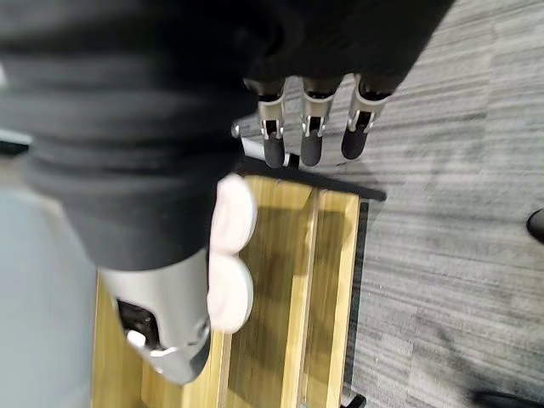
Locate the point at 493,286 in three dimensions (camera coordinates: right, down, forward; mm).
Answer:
(435, 126, 491)

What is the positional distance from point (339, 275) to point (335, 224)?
113 millimetres

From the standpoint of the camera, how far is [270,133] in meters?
0.151

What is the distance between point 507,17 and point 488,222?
1.263ft

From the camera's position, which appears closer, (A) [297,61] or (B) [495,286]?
(A) [297,61]

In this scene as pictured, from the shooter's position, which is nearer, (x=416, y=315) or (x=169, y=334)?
(x=169, y=334)

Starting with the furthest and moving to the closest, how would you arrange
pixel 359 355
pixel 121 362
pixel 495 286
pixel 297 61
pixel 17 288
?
1. pixel 359 355
2. pixel 495 286
3. pixel 121 362
4. pixel 17 288
5. pixel 297 61

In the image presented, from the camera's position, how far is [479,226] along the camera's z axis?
50.6cm

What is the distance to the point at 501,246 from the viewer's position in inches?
19.10

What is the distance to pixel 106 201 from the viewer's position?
0.048 m

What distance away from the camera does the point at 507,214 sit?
479 millimetres

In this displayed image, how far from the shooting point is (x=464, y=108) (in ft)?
1.712

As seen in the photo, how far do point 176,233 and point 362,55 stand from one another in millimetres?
64

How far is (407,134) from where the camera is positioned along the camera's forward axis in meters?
0.588

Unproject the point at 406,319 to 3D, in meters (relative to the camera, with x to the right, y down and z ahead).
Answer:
(0.324, 0.222, 0.585)

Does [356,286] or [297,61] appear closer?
[297,61]

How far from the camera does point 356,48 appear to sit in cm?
6.6

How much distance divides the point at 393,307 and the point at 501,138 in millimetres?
396

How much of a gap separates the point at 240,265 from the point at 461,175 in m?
0.502

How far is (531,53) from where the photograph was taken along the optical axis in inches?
17.87

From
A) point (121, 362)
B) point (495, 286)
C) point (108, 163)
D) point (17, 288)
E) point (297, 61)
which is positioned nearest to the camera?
point (108, 163)

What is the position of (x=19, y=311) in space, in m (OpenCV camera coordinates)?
(-0.298, 0.116, 0.326)

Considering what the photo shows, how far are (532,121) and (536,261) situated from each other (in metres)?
0.244
